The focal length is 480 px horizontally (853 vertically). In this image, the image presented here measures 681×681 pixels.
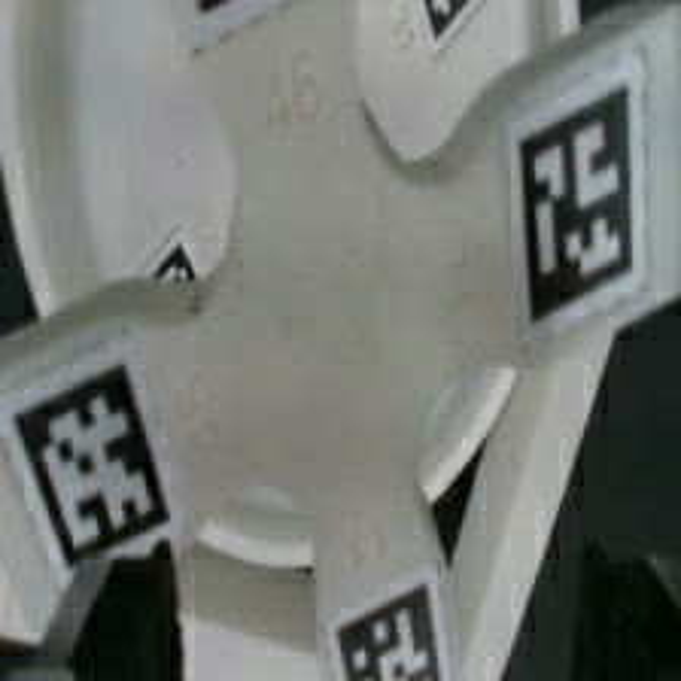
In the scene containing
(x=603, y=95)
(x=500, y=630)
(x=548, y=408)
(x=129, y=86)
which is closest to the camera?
(x=603, y=95)

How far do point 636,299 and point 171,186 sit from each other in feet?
0.509

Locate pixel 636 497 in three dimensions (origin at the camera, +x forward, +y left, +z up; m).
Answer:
(0.249, -0.150, -0.047)

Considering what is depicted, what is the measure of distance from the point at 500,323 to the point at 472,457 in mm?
149

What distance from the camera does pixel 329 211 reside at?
8.0 centimetres

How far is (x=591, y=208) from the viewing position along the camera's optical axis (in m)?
0.086

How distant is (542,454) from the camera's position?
0.200 m

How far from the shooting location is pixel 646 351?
229mm

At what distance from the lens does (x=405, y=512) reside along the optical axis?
9.5 centimetres

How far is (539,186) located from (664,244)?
0.026 meters

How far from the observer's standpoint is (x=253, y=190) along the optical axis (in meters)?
0.078

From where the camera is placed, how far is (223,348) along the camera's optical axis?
83 millimetres

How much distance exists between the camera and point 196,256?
0.625 feet

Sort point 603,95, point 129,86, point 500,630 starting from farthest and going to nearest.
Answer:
point 500,630 > point 129,86 > point 603,95

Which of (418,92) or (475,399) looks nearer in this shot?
(418,92)

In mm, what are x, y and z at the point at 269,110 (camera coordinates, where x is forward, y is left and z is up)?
(75, 12, 20)

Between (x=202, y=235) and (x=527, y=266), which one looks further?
(x=202, y=235)

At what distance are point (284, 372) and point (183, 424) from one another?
19mm

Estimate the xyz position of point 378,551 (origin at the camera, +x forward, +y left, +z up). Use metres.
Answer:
(0.097, -0.007, -0.025)

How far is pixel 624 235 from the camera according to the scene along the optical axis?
0.088 m

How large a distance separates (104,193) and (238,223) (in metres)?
0.126

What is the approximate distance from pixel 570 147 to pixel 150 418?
7.7 cm

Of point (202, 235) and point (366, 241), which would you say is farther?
point (202, 235)
